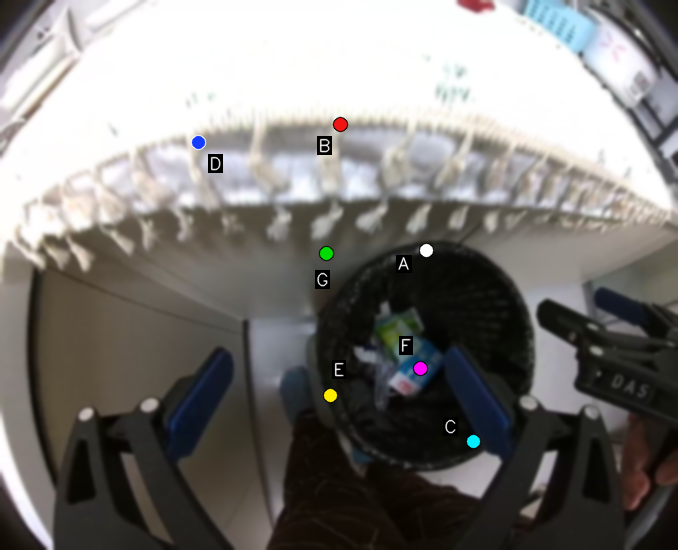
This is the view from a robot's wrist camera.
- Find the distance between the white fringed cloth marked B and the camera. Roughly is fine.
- Seen from the camera, the white fringed cloth marked B lies at a depth of 9cm.
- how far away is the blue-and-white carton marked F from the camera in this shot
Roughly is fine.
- From the lens, the blue-and-white carton marked F is about 47cm away.
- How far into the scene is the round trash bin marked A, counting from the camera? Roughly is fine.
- From the look of it, the round trash bin marked A is 30cm from the camera.
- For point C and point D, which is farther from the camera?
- Comparing point D and point C, the more distant object is point C.
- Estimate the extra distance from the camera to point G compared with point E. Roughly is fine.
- The range offset of point G beyond point E is 6cm.
